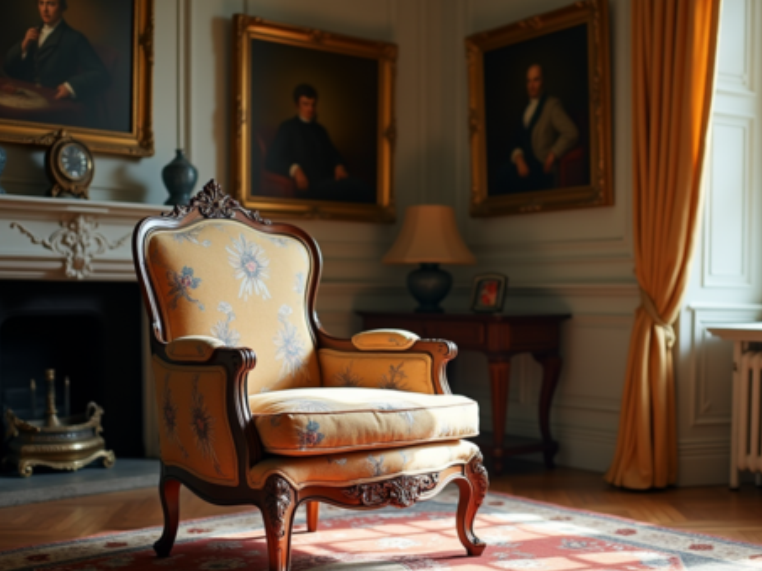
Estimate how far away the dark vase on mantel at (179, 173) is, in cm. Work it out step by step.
Endpoints: (177, 147), (183, 205)
True size: about 25.8 cm
Size in the image = sqrt((183 - 177)^2 + (205 - 147)^2) = 58 px
Focal length: about 990 px
Depth = focal length * true size / size in the image = 990 * 25.8 / 58 = 440.4 cm
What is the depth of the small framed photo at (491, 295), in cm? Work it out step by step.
Endpoints: (488, 273), (488, 313)
True size: about 19.8 cm
Size in the image = 313 - 273 = 40 px
Depth = focal length * true size / size in the image = 990 * 19.8 / 40 = 490.1 cm
